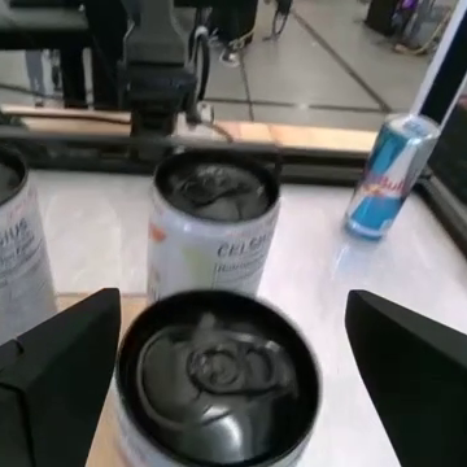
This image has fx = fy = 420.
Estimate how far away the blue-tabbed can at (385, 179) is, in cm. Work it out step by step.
True span ≈ 14.3 cm
Edges: (358, 235), (418, 115)
Apparent span = √((418 − 358)² + (235 − 115)²) = 134 px
Depth = focal length × true span / apparent span = 420 × 14.3 / 134 = 44.8 cm
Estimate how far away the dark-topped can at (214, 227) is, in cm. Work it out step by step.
True span ≈ 5.3 cm
Edges: (149, 225), (273, 230)
Apparent span = √((273 − 149)² + (230 − 225)²) = 124 px
Depth = focal length × true span / apparent span = 420 × 5.3 / 124 = 18.0 cm
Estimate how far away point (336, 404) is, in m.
0.34
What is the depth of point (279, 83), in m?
3.12
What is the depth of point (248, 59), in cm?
354.9
